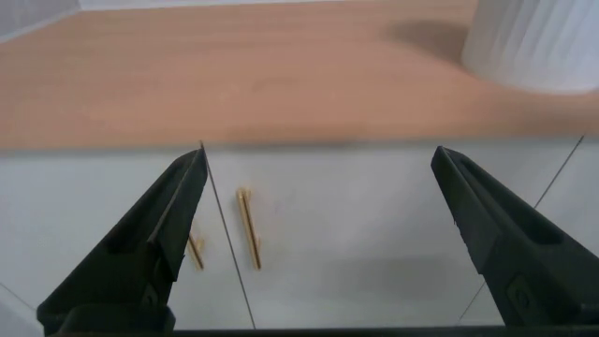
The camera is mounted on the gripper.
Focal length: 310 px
Prompt: How far back from the lens is the surface at (x=25, y=81)? Use a full sentence.
Response: The distance between the lens and the surface at (x=25, y=81) is 38.0 cm.

Prompt: When you look at this photo, can you tell me which of the two, the surface at (x=545, y=71) or the surface at (x=276, y=13), is positioned farther away from the camera that took it? Use a full sentence.
Response: Of the surface at (x=545, y=71) and the surface at (x=276, y=13), the more distant from the viewpoint is the surface at (x=276, y=13).

Prompt: Work out which of the surface at (x=160, y=86) and the surface at (x=78, y=28) is closer to the camera. Use a full sentence.
Response: Of the two, the surface at (x=160, y=86) and the surface at (x=78, y=28), the one nearest the camera is the surface at (x=160, y=86).

Prompt: What's the distance to the surface at (x=272, y=56) from the camera position? Use a full sentence.
Response: Seen from the camera, the surface at (x=272, y=56) lies at a depth of 43.0 cm.

